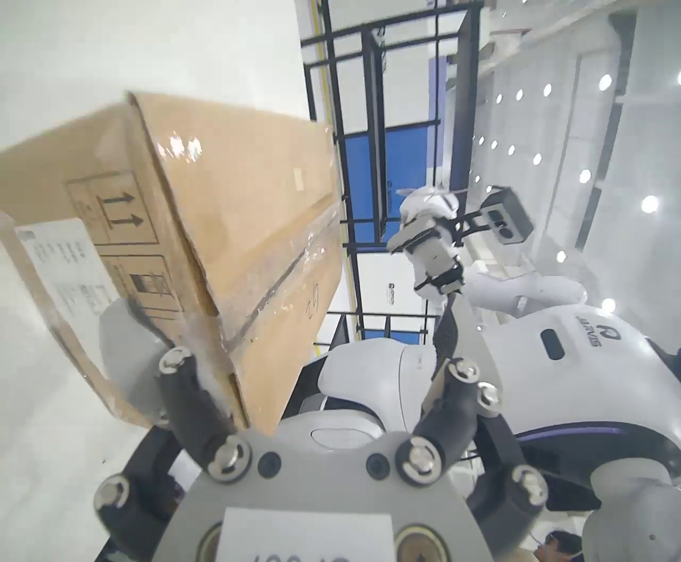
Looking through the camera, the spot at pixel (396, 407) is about 49.4 cm away.
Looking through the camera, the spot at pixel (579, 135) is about 402.3 cm away.
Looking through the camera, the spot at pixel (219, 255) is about 13.6 cm away.
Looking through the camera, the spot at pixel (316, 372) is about 73.5 cm away.
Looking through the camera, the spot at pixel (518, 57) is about 440.7 cm away.
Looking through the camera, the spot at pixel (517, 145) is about 510.2 cm away.
